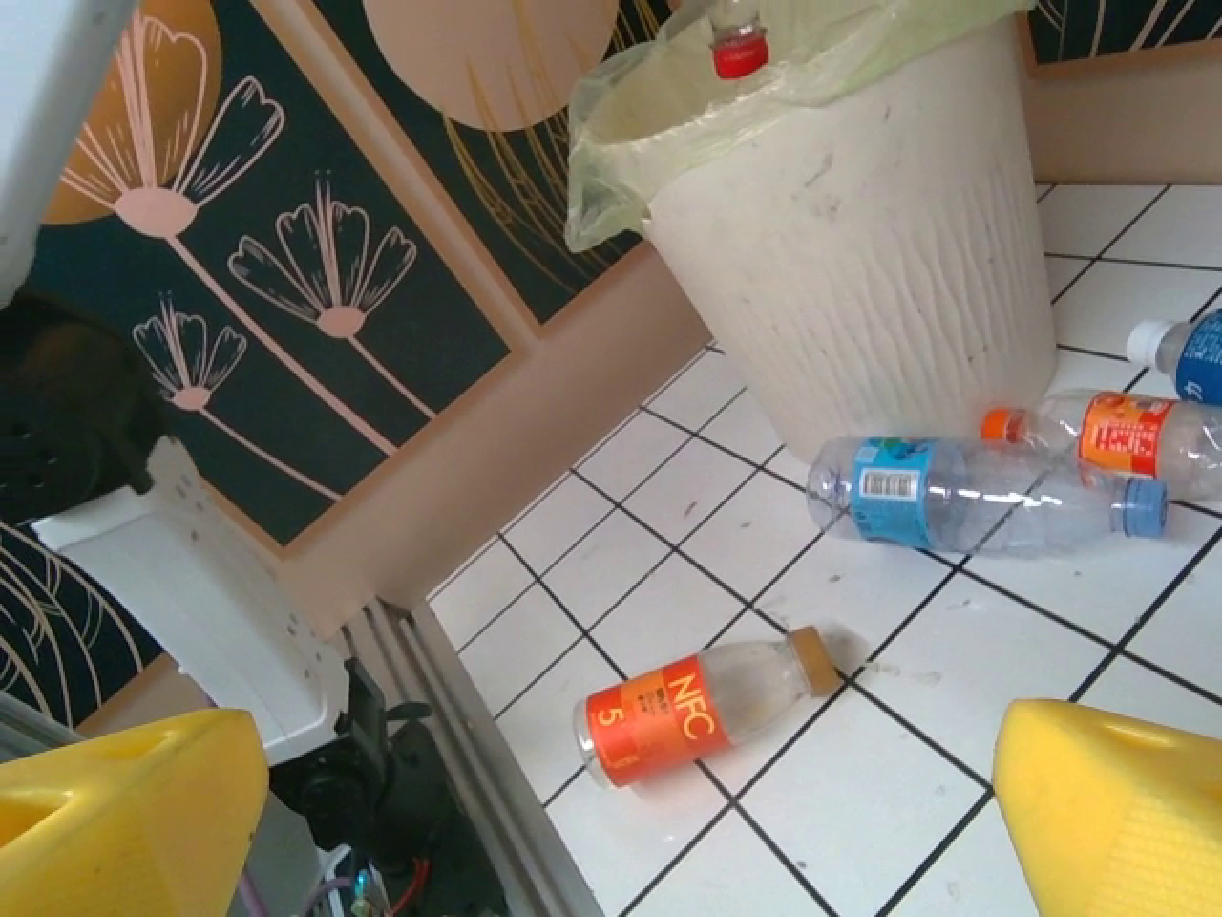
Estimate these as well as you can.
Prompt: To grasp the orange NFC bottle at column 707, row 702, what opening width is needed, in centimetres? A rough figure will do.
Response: 6 cm

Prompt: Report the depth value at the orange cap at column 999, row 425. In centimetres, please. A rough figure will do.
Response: 50 cm

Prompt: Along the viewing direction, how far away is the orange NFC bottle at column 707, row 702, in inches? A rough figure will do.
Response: 17 in

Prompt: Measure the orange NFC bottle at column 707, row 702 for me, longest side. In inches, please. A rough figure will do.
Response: 6 in

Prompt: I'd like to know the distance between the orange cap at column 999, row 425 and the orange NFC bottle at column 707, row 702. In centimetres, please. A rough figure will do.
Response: 27 cm

